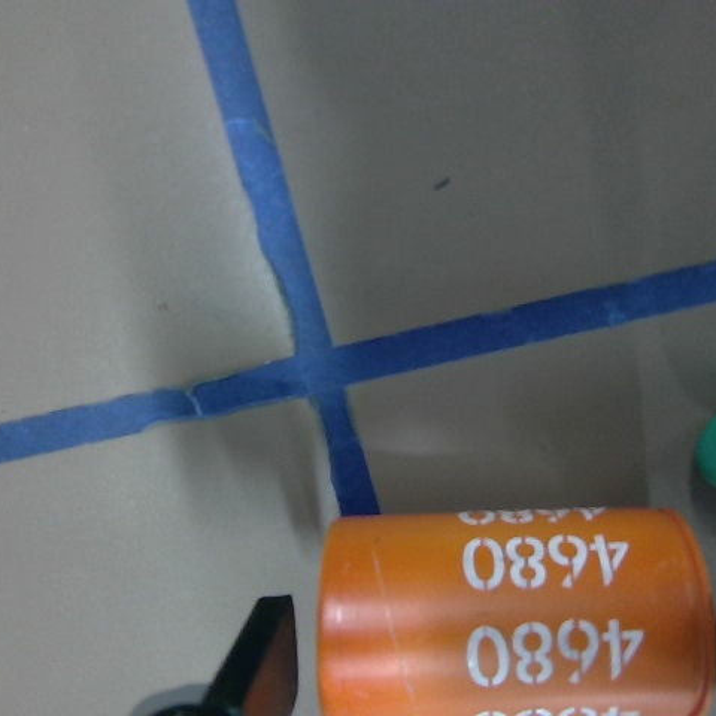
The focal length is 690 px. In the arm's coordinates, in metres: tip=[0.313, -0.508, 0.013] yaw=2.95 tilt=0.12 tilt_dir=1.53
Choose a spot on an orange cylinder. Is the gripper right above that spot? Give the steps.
Orange cylinder: at (527, 612)
Spot straight below the gripper: (500, 608)
Gap right in the picture ≈ 0.003 m
Gap up in the picture ≈ 0.012 m
Picture right, in the arm's axes = (cos(yaw), sin(yaw)) = (cos(2.95), sin(2.95)) = (-0.982, 0.190)
Picture up, in the arm's axes = (-sin(yaw), cos(yaw)) = (-0.190, -0.982)
Move = gap right × picture right + gap up × picture up = 0.003 × (-0.982, 0.190) + 0.012 × (-0.190, -0.982) = (-0.005, -0.011) m
Target = tip + move = (0.313, -0.508) + (-0.005, -0.011) = (0.308, -0.519) m
Distance to move = √((-0.005)² + (-0.011)²) = 0.012 m
Lined up (within 0.02 m)? 0.012 < 0.02, so yes
